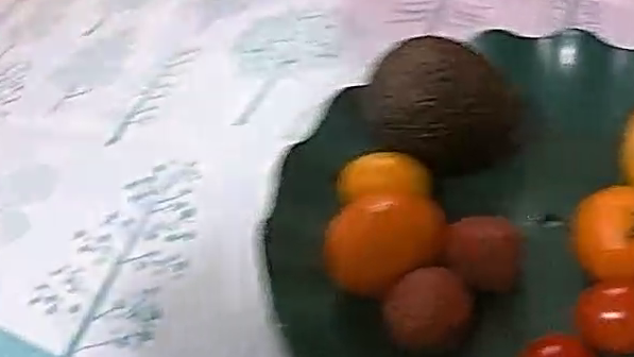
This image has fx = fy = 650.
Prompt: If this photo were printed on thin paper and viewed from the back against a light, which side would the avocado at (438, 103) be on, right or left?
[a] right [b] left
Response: b

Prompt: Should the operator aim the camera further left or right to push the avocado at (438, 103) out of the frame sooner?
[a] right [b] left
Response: b

